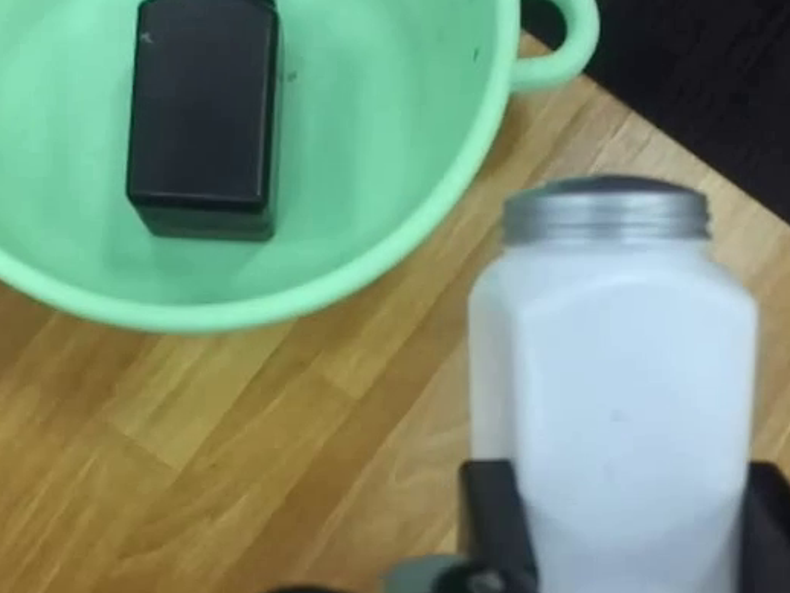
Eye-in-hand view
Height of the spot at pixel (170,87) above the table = 41 mm
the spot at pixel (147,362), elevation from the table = 0 mm
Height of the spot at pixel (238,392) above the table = 0 mm
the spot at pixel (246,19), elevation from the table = 41 mm
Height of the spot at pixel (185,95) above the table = 41 mm
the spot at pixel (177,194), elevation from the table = 40 mm
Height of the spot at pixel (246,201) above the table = 39 mm
